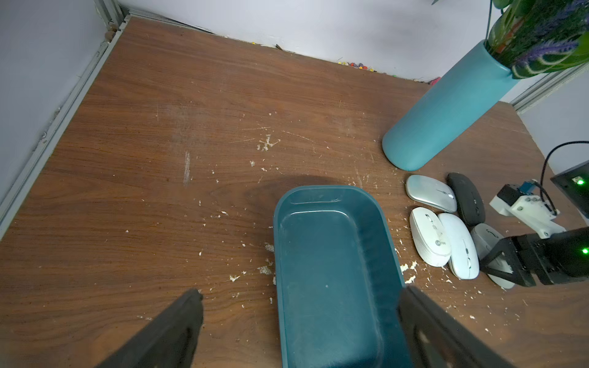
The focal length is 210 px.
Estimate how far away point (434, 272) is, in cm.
35.4
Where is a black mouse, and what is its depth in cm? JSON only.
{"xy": [469, 201], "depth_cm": 41.3}
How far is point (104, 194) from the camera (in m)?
0.287
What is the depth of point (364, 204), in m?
0.316
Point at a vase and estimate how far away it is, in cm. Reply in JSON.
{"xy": [477, 81], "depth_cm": 27.7}
